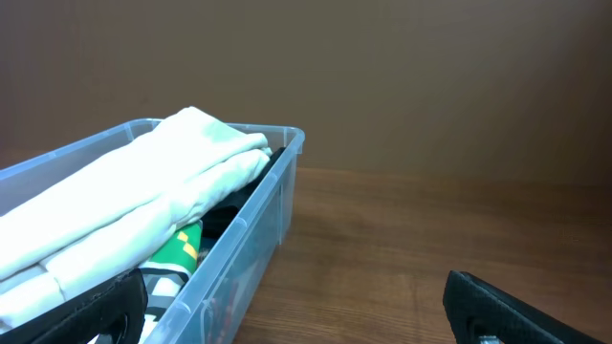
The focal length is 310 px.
[request] Quick sanity check: is the white garment near x=143, y=191 closer than 140 mm to the end effector tips? Reply YES or NO.
[reply] NO
